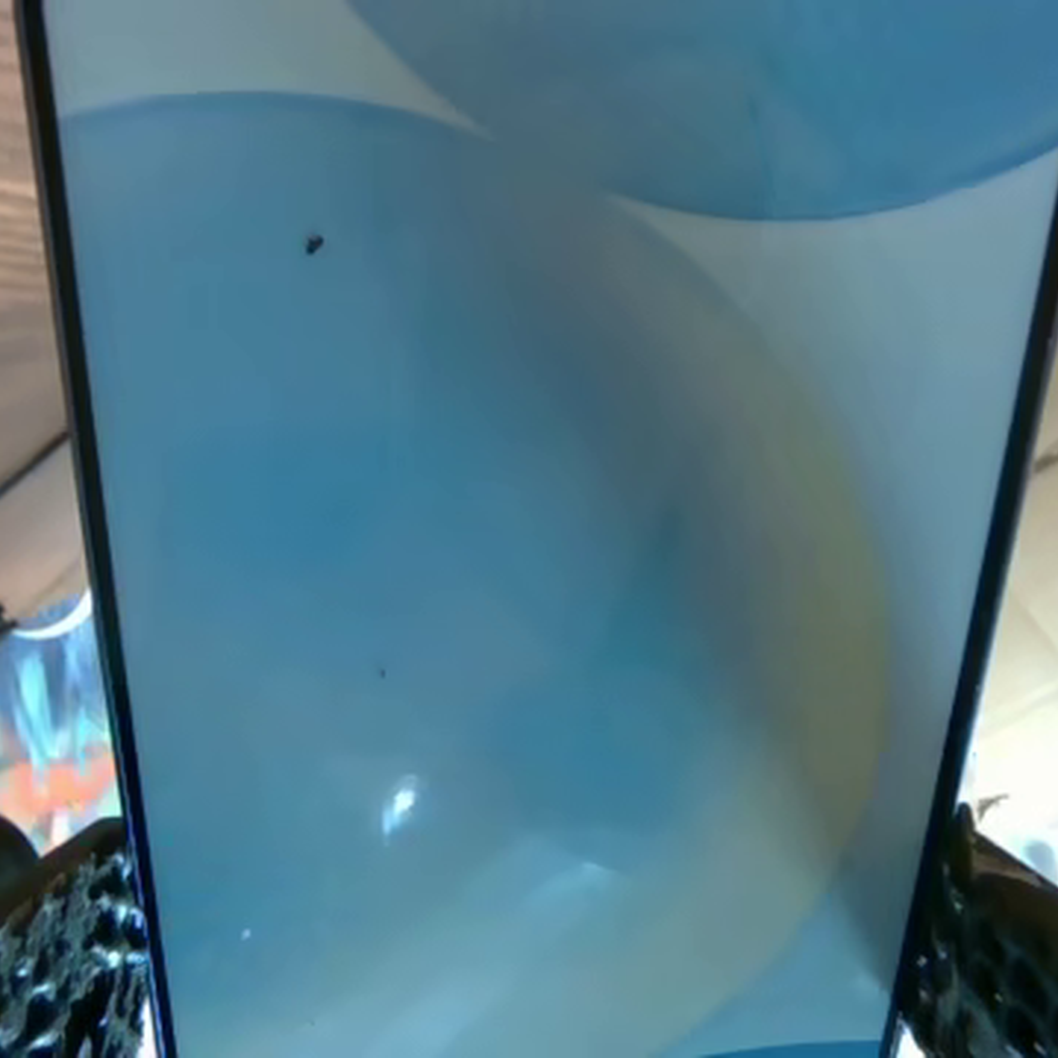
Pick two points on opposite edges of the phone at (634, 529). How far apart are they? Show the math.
Real size ≈ 7.4 cm
Endpoints: (86, 529), (1012, 529)
Size in the image = 1012 − 86 = 926 px
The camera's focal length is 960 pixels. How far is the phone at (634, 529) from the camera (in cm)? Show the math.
Distance = focal length × real size ÷ size in the image = 960 × 7.4 ÷ 926 = 7.7 cm
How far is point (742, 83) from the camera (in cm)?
6.6
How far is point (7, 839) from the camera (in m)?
0.510
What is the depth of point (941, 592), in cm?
7.8
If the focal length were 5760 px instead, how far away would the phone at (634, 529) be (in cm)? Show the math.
Distance = focal length × real size ÷ size in the image = 5760 × 7.4 ÷ 926 = 46.0 cm
